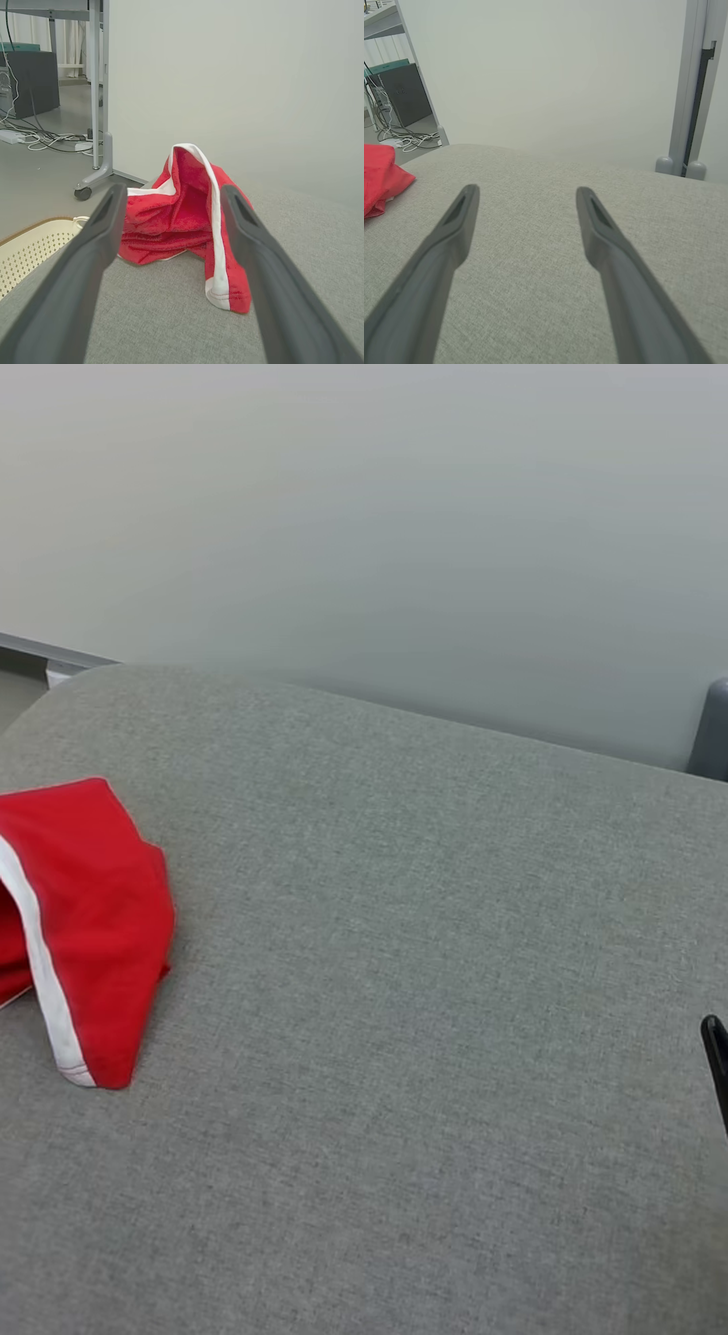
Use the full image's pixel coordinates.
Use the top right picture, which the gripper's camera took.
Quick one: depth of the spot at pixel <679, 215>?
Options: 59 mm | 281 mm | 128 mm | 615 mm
281 mm
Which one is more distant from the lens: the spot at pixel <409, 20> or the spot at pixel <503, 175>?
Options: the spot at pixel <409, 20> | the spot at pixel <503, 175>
the spot at pixel <409, 20>
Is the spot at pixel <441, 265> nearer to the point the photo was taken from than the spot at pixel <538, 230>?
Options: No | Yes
Yes
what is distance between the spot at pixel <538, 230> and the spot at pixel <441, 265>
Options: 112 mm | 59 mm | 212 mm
212 mm
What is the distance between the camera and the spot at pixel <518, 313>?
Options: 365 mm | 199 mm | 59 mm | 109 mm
199 mm
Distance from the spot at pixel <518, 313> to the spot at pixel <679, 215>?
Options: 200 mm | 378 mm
200 mm
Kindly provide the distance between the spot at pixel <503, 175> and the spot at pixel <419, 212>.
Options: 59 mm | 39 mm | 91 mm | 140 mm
140 mm
